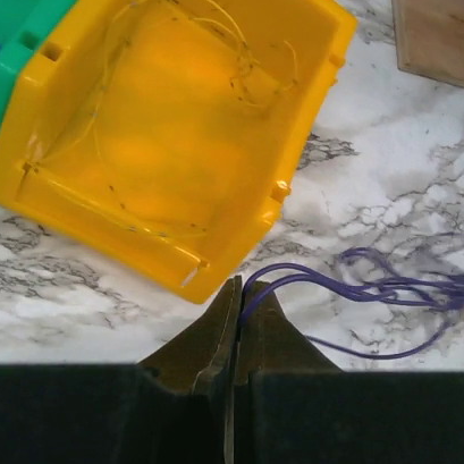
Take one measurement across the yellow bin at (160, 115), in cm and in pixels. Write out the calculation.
True span ≈ 12.0 cm
Edge pixels: (50, 35), (297, 161)
Apparent span = √((297 - 50)² + (161 - 35)²) = 277 px
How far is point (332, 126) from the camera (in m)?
0.333
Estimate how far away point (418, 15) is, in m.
0.378
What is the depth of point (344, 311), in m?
0.309
